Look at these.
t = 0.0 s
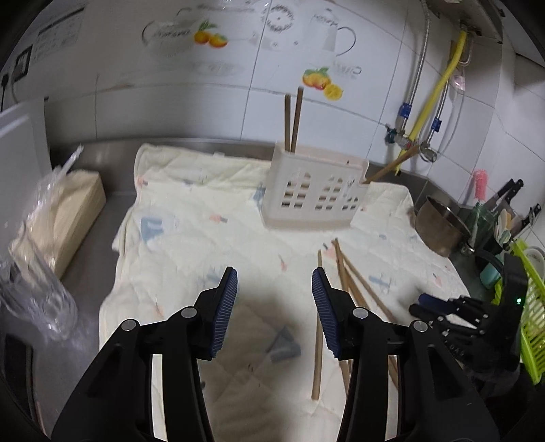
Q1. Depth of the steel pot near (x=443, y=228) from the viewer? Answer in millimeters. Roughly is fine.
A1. 392

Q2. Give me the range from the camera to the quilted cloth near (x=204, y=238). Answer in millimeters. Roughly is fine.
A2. 317

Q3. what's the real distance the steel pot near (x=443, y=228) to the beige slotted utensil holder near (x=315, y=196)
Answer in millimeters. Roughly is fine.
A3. 353

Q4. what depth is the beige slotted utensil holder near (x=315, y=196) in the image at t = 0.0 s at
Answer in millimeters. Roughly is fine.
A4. 347

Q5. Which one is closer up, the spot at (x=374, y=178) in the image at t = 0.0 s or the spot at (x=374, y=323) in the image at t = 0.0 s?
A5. spot at (x=374, y=323) in the image at t = 0.0 s

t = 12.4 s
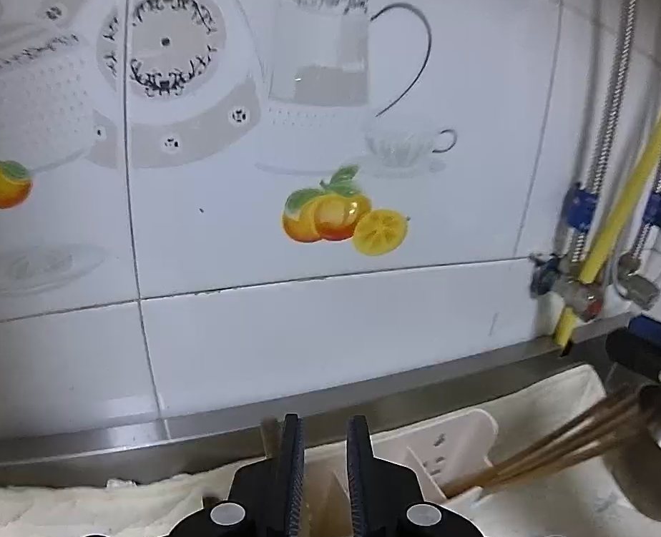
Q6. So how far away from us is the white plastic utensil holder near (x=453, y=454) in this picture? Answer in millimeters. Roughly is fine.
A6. 333

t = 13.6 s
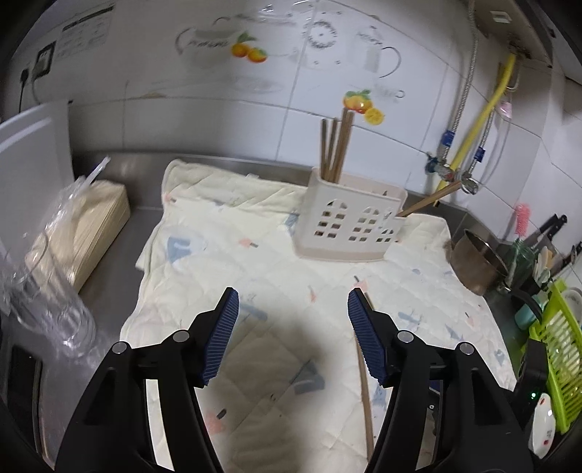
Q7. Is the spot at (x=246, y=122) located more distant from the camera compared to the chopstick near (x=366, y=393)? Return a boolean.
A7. true

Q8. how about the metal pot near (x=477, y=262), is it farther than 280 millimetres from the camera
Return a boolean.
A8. true

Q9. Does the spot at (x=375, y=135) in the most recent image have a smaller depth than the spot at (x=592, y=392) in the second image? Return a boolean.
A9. true

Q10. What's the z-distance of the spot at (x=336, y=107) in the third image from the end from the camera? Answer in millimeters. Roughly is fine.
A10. 407

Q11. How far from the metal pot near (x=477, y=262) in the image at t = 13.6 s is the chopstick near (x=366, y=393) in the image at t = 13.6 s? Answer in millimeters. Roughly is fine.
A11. 409

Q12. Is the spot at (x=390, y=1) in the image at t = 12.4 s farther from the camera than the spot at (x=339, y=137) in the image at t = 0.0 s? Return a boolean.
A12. false

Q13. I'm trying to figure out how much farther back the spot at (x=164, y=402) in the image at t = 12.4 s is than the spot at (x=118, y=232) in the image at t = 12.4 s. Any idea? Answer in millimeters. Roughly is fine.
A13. 67

